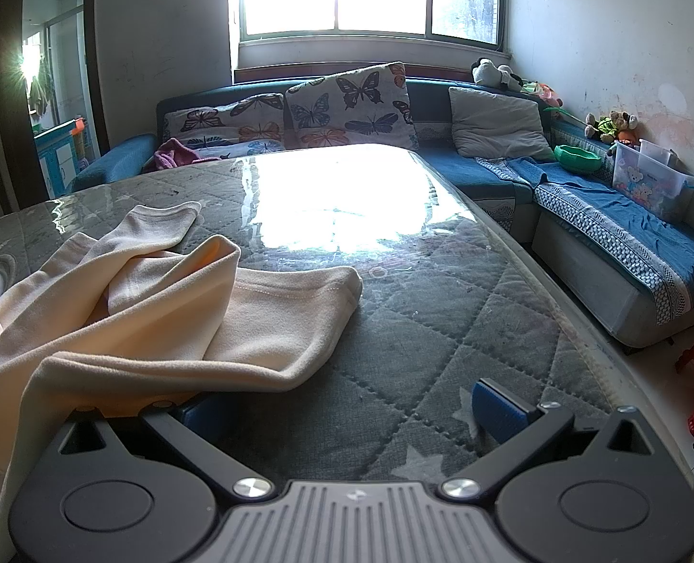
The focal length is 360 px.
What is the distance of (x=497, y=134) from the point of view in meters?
1.74

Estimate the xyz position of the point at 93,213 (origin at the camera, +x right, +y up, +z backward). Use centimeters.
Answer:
(-31.9, 8.9, -36.0)

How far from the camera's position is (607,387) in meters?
0.15

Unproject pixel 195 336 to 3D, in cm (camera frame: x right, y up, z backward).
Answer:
(-7.6, -2.7, -16.6)

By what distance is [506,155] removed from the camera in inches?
65.93

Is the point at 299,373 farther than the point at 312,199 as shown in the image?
No

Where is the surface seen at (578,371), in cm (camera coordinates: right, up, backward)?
(12.6, -4.8, -16.0)

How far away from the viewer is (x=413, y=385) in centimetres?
16.1

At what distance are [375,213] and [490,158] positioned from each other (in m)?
1.65

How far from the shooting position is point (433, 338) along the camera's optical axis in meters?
0.19

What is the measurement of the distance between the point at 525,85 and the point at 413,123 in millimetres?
904

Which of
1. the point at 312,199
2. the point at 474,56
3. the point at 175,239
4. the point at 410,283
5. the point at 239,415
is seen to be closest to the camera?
the point at 239,415

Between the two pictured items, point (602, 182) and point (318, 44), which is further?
point (318, 44)

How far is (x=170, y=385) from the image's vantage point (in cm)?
9.8

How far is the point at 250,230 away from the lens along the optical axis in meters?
0.29

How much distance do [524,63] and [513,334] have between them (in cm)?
288.5

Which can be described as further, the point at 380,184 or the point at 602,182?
the point at 602,182

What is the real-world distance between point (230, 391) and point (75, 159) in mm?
3755

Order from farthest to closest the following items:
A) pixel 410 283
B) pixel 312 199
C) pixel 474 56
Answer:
1. pixel 474 56
2. pixel 312 199
3. pixel 410 283

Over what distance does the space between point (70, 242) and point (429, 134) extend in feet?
6.19

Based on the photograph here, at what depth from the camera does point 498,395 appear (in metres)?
0.11

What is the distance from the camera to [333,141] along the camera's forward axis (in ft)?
5.36

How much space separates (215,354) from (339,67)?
88.89 inches
